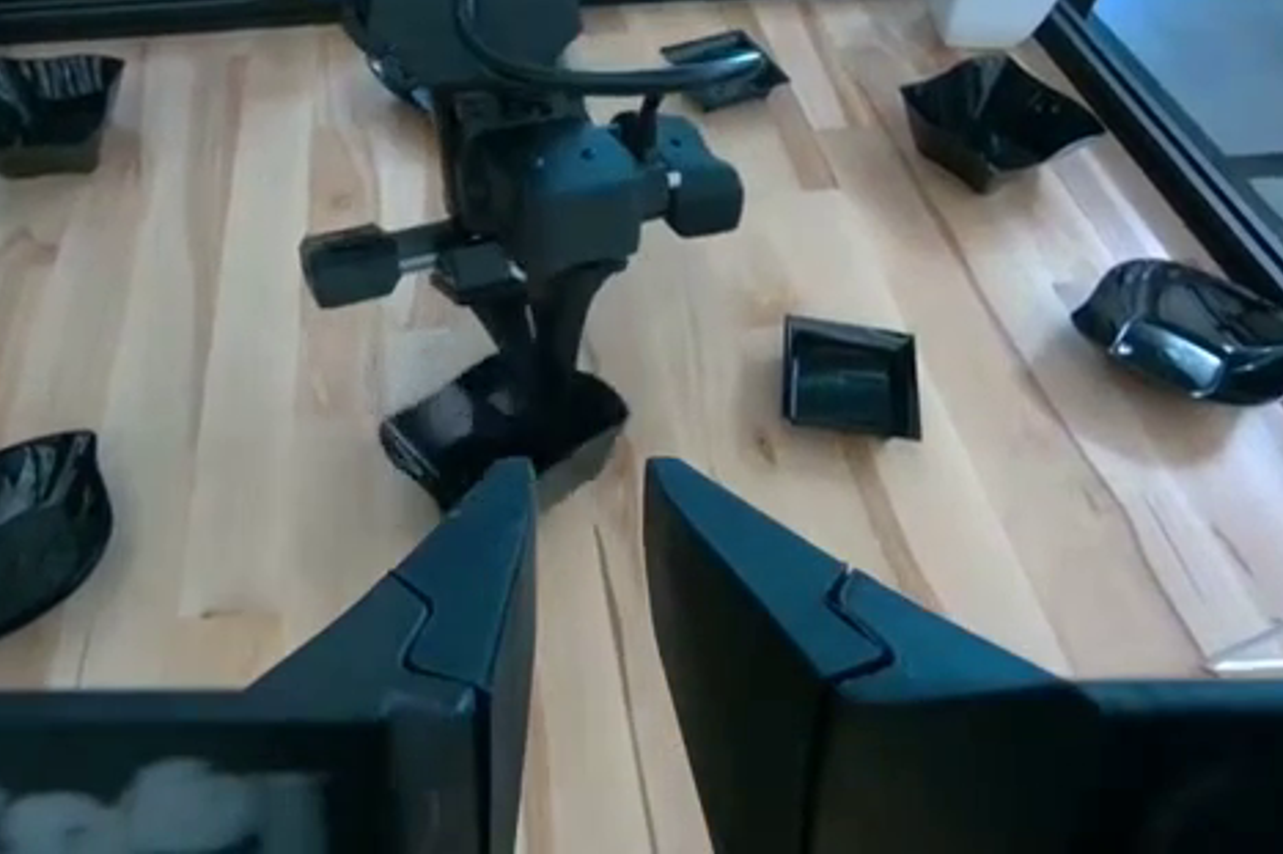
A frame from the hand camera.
1. With the least rotation, the arm should get the glossy black mini plate seen at <995, 124> off the edge of the image. Should the camera yaw right or left?
Left.
2. If the robot turned its wrist camera as little as possible so that the glossy black mini plate seen at <995, 124> ended up dead centre, would it turn left or right?
Right.
